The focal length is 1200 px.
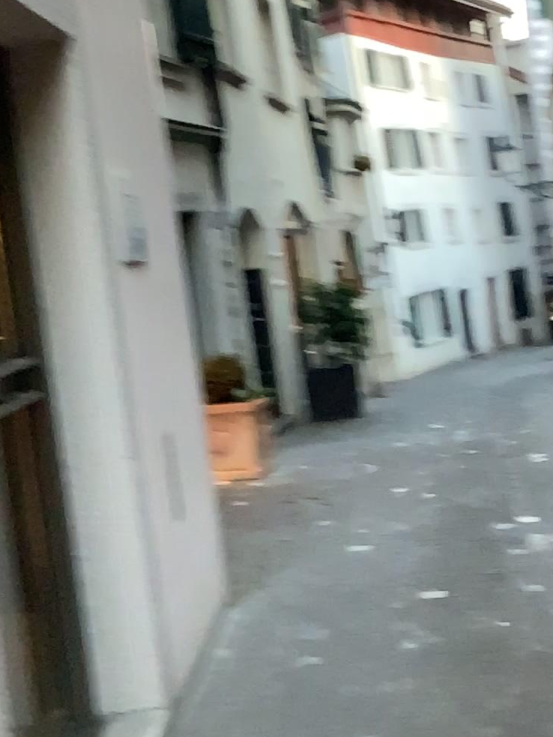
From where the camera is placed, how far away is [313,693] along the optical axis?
3.93 m

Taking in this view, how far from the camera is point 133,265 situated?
405cm

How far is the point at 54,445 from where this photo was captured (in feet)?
12.1

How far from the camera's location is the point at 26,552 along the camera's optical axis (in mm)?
3729

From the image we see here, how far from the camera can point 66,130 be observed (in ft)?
11.9

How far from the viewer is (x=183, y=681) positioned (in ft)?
13.5

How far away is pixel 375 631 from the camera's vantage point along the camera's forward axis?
4.46 metres

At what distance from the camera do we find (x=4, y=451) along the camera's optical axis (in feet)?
12.2

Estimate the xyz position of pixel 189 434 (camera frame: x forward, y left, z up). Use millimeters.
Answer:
(4572, 322, -241)

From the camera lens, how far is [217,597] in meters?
4.79
